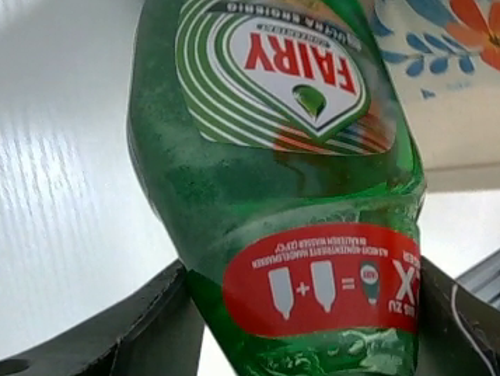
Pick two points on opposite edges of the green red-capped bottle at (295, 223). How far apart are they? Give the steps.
Physical size: about 6.5 cm
Endpoints: (186, 267), (422, 173)
Size in the image = sqrt((422 - 186)^2 + (267 - 173)^2) = 254 px
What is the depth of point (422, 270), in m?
0.130
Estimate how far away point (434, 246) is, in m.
0.438
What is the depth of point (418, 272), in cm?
12.5
